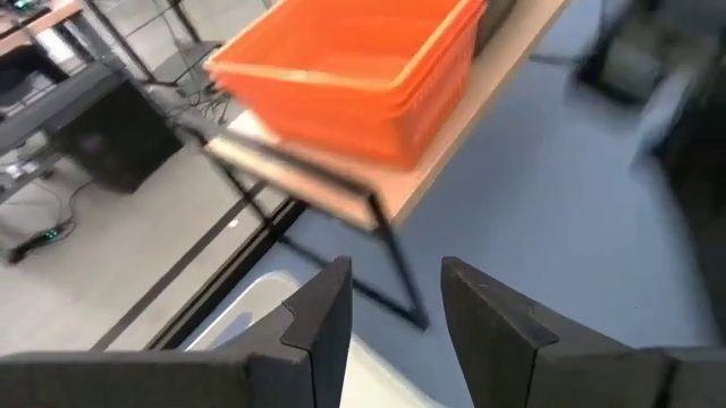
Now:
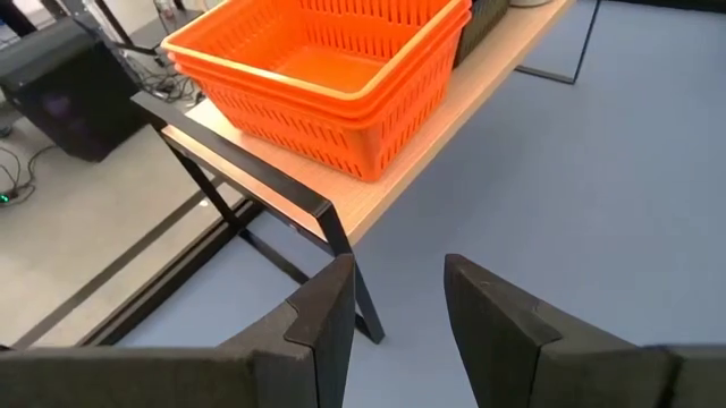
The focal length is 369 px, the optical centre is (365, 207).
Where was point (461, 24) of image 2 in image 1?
[478, 15]
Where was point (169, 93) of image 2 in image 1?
hidden
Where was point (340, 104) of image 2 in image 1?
[376, 96]
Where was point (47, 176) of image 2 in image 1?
[86, 211]
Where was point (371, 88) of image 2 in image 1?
[403, 79]
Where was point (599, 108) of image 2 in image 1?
hidden
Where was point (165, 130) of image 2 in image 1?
[211, 144]
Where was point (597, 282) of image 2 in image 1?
[636, 255]
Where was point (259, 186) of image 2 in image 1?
[302, 183]
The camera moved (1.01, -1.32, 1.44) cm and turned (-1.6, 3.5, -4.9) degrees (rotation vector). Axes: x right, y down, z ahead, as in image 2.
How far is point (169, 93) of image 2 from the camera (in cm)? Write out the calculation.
In image 1: hidden, so can't triangulate
Estimated depth ≈ 261.3 cm
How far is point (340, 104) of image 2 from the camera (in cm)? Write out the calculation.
In image 1: (376, 96)
Lens distortion: small
Corrected for the turn = (376, 96) rotated by (1.6, -3.5, 4.9) degrees = (363, 85)
Disparity in x = 363 - 340 = 23 px
Pixels from centre = 363 - 365 = -2 px
Depth = (focal length * move right - pixels from centre * move ahead) / disparity = (369 * 1.01 - (-2) * 1.44) / 23 = (372.69 - (-2.88)) / 23 = 375.57 / 23 = 16.3 cm
